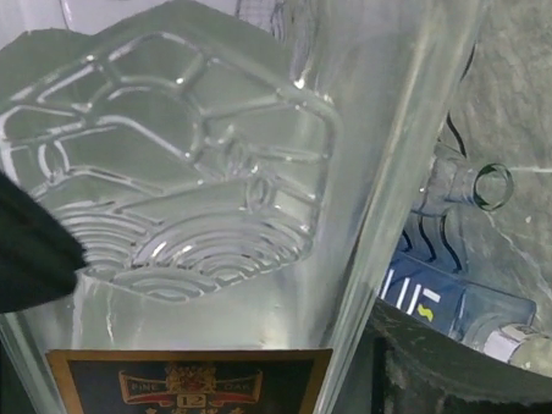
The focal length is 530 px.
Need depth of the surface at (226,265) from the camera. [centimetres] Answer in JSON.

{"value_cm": 8}

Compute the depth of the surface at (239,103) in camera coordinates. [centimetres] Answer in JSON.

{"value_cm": 7}

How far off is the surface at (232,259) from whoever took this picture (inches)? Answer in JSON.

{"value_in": 3}

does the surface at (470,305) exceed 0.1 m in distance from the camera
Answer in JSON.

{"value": true}

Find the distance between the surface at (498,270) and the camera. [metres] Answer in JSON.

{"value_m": 0.40}

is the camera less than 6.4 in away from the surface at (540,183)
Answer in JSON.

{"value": false}

